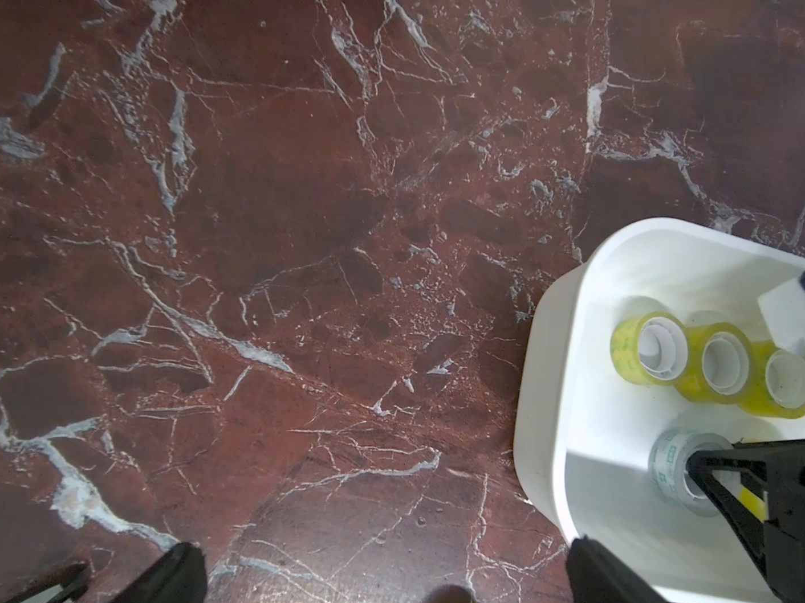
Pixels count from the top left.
**lateral offset of the yellow roll at <783, 394> from the gripper fingers? Give it in mm. Tell me briefly.**
About 254 mm right, I think.

**lateral offset of the tape roll at <650, 352> from the gripper fingers? Give it in mm. Tell me briefly.**
About 170 mm right, I think.

**Tell me the along-axis distance from the gripper's tips to the yellow roll at <783, 394>. Give it in mm. Tell me briefly.**
142 mm ahead.

**how far forward must the claw go to be level with the tape roll at <650, 352>
Give it in mm. Tell me briefly.**
Around 155 mm forward.

